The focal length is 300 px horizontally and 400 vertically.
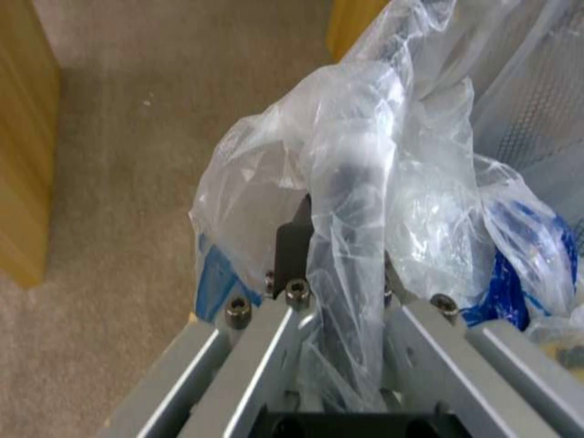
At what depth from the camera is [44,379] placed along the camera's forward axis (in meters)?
0.408

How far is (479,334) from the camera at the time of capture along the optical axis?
0.082 metres

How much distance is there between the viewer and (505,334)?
0.262 ft

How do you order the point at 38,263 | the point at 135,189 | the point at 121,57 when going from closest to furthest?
the point at 38,263 < the point at 135,189 < the point at 121,57

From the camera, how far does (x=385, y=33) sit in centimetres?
12.8

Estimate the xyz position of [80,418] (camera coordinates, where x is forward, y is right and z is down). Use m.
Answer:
(0.396, -0.286, 0.200)

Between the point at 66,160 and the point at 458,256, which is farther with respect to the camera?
the point at 66,160

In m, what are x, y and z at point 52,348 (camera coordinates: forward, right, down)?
(0.426, -0.347, 0.139)

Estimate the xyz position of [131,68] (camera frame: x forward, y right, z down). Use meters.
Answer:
(0.679, -0.370, -0.263)

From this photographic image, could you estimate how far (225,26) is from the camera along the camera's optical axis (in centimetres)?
79.7

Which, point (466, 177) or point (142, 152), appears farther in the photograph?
point (142, 152)

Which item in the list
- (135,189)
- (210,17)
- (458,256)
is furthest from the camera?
(210,17)

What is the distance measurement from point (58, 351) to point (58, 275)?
94mm

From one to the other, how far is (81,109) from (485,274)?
28.83 inches

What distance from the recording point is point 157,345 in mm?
449

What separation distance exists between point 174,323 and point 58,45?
1.928 feet

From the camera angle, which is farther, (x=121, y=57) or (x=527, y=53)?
(x=121, y=57)

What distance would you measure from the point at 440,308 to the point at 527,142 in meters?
0.148

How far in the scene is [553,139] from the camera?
17.6 cm

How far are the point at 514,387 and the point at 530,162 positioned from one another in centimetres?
16.0

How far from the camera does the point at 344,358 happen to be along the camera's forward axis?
9.8 centimetres

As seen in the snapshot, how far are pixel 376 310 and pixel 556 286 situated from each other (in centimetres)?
10.4

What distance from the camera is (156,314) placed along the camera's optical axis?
1.535ft
